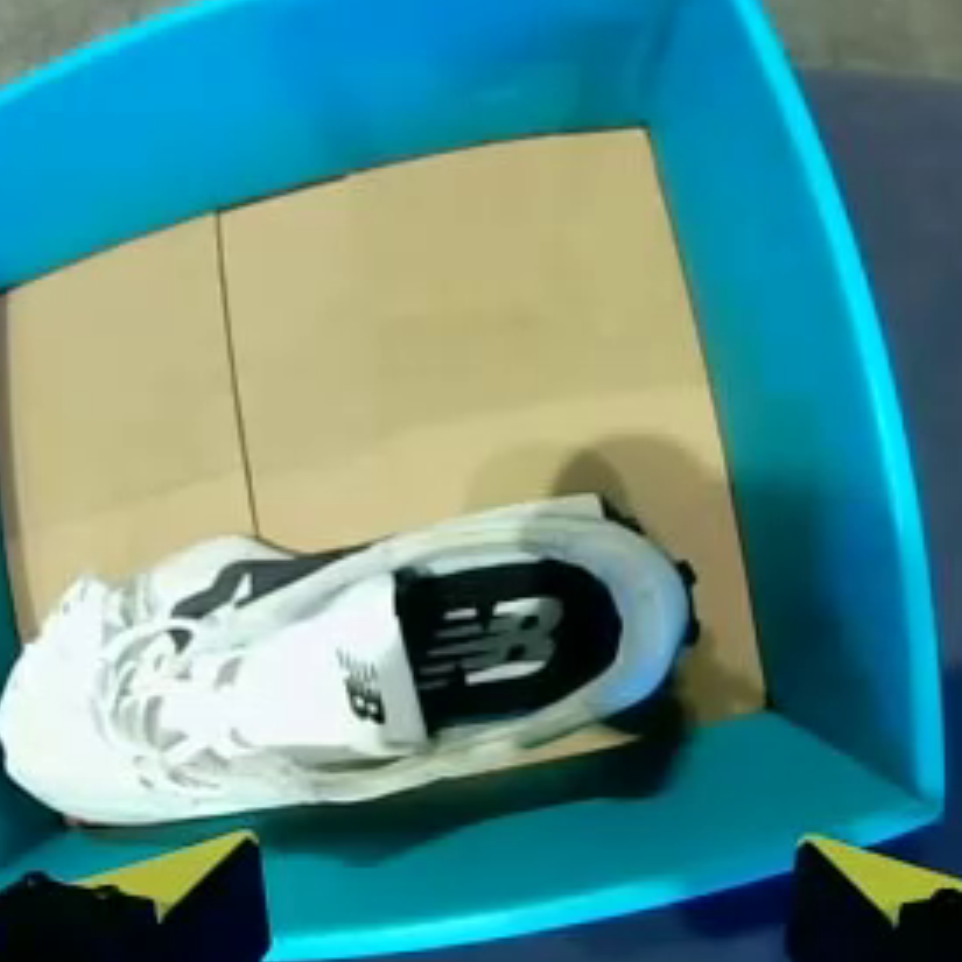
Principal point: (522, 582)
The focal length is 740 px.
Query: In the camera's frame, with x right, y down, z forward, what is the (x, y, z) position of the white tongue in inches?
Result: (-2.6, 1.4, 8.7)
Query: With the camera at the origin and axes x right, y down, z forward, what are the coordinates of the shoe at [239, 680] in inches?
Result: (-3.8, 1.3, 9.0)
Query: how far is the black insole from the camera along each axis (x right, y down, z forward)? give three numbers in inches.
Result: (-0.4, 0.8, 10.7)
